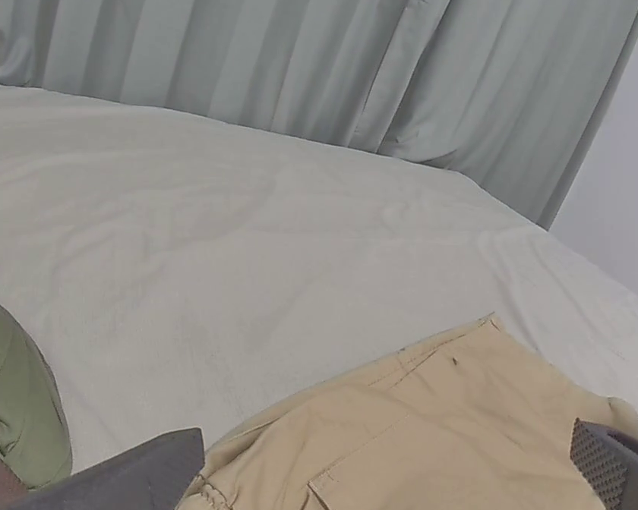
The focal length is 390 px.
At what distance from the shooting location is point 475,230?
95.4 cm

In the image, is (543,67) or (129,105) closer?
(129,105)

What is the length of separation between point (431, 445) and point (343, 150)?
112.8 centimetres

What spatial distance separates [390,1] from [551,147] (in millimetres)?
1150

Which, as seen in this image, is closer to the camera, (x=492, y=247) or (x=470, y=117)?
(x=492, y=247)

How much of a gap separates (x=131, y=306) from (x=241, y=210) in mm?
293

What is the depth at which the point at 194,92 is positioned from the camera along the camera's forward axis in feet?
3.552

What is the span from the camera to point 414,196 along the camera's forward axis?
1049 millimetres

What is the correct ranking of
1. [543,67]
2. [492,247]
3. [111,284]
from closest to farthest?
[111,284] < [492,247] < [543,67]

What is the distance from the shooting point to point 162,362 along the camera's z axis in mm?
331

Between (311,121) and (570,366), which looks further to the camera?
(311,121)

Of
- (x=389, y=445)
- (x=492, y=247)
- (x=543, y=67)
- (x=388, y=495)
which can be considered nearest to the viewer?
(x=388, y=495)

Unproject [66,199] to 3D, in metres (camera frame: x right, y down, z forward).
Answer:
(-0.342, -0.071, 0.490)

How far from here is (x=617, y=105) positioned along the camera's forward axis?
5.456 feet

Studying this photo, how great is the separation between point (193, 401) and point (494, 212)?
3.855 feet

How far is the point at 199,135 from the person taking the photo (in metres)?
0.932

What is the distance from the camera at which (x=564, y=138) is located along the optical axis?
1714 mm

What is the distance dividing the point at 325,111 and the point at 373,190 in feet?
1.548

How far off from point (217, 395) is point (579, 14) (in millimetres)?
1969

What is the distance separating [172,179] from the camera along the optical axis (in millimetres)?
656

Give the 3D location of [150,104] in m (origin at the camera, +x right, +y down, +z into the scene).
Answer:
(-0.490, -0.420, 1.052)

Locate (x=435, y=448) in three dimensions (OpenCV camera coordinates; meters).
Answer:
(0.085, 0.149, 0.275)

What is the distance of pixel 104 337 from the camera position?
329 millimetres
